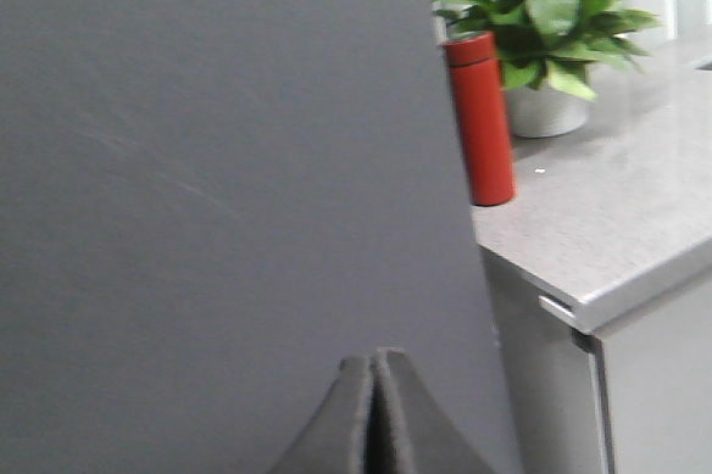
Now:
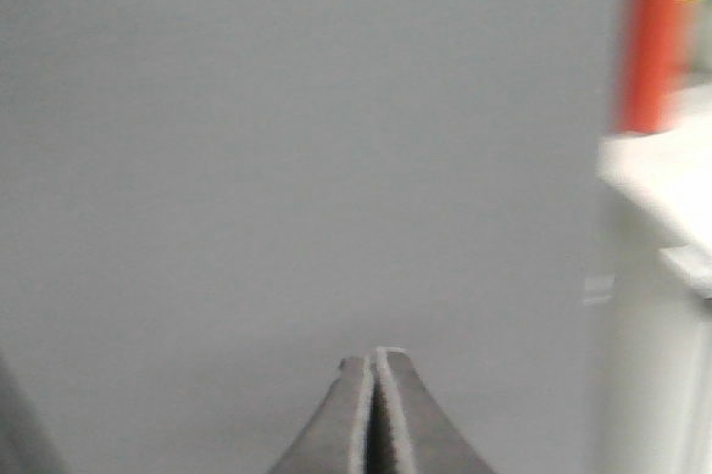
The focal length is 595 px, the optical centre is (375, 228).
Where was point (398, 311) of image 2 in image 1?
hidden
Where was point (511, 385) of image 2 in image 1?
hidden
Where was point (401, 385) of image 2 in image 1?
on the gripper
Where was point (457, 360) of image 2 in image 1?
hidden
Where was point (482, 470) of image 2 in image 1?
on the gripper
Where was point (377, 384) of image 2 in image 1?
on the gripper
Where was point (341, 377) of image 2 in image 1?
on the gripper
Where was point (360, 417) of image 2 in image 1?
on the gripper
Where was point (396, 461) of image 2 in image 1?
on the gripper
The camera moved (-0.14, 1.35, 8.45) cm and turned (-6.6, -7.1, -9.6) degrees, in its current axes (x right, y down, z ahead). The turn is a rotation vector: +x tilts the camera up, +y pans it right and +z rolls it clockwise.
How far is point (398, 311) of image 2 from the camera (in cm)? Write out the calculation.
In image 1: hidden, so can't triangulate
Depth ≈ 39.5 cm
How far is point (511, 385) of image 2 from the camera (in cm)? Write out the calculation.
In image 1: hidden, so can't triangulate
Depth ≈ 45.3 cm
